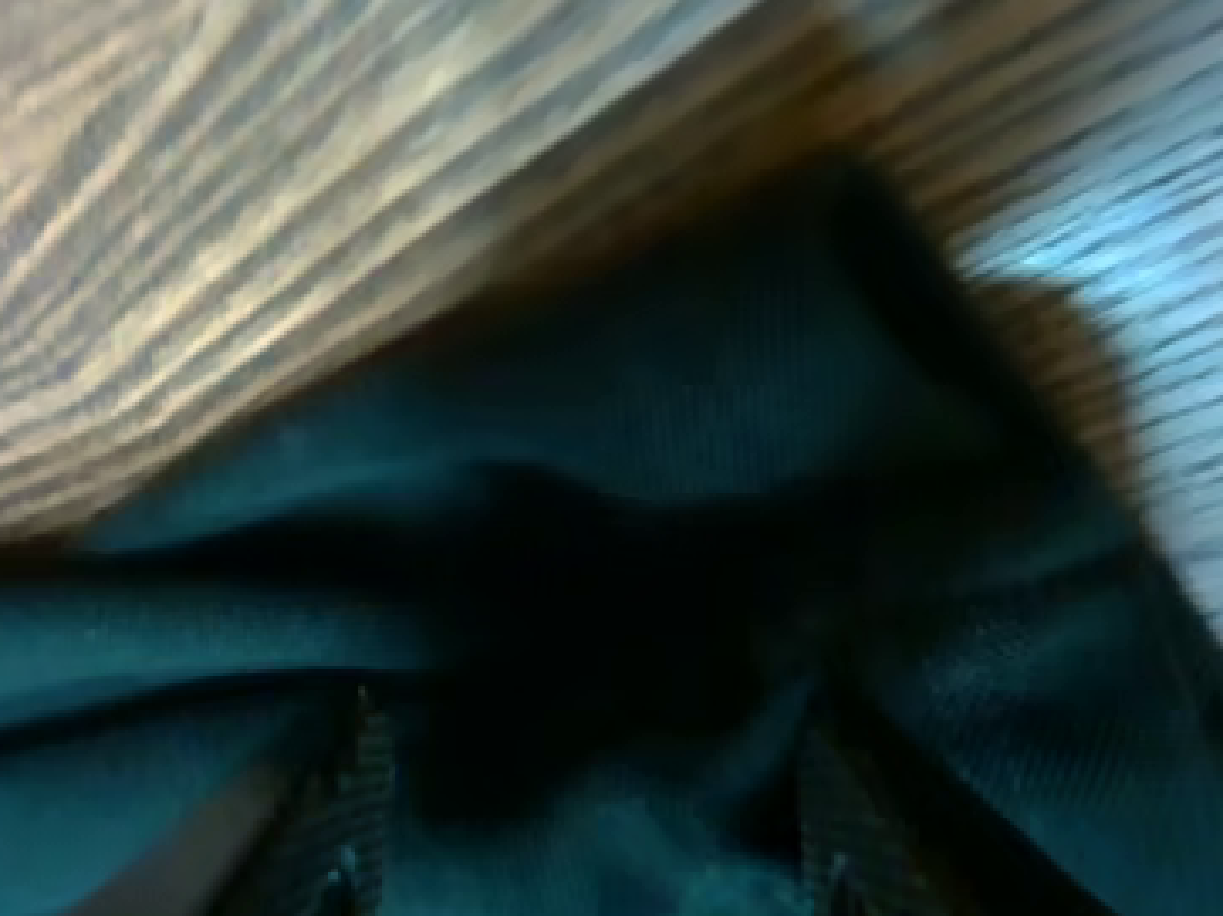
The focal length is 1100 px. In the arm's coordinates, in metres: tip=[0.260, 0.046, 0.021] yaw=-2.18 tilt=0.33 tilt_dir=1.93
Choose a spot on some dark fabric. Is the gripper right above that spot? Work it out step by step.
Dark fabric: at (690, 501)
Going straight down, the gripper lands at: (632, 527)
Gap right in the picture ≈ 0.005 m
Gap up in the picture ≈ 0.005 m
Picture right, in the arm's axes = (cos(yaw), sin(yaw)) = (cos(-2.18), sin(-2.18)) = (-0.572, -0.820)
Picture up, in the arm's axes = (-sin(yaw), cos(yaw)) = (0.820, -0.572)
Move = gap right × picture right + gap up × picture up = 0.005 × (-0.572, -0.820) + 0.005 × (0.820, -0.572) = (0.001, -0.007) m
New position = tip + move = (0.260, 0.046) + (0.001, -0.007) = (0.261, 0.039) m
Length of the move = √(0.001² + (-0.007)²) = 0.007 m
Lined up (within 0.02 m)? 0.007 < 0.02, so yes
